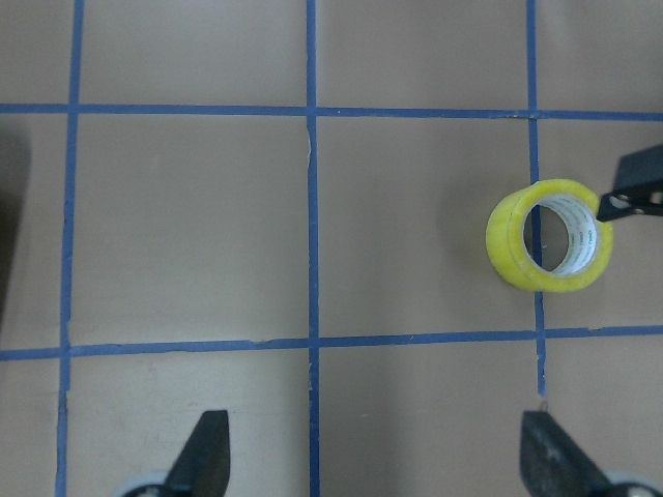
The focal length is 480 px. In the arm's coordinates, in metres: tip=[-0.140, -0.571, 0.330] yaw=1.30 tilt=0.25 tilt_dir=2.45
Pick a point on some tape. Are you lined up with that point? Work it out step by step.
Tape: at (570, 199)
Where the gripper would land: (317, 343)
Gap right in the image ≈ 0.253 m
Gap up in the image ≈ 0.141 m
Image right, in the arm's axes = (cos(yaw), sin(yaw)) = (cos(1.30), sin(1.30)) = (0.267, 0.964)
Image up, in the arm's axes = (-sin(yaw), cos(yaw)) = (-0.964, 0.267)
Move = gap right × image right + gap up × image up = 0.253 × (0.267, 0.964) + 0.141 × (-0.964, 0.267) = (-0.068, 0.282) m
Goal = tip + move = (-0.140, -0.571) + (-0.068, 0.282) = (-0.208, -0.289) m
Length of the move = √((-0.068)² + 0.282²) = 0.290 m
Lined up (within 0.02 m)? 0.290 ≥ 0.02, so no
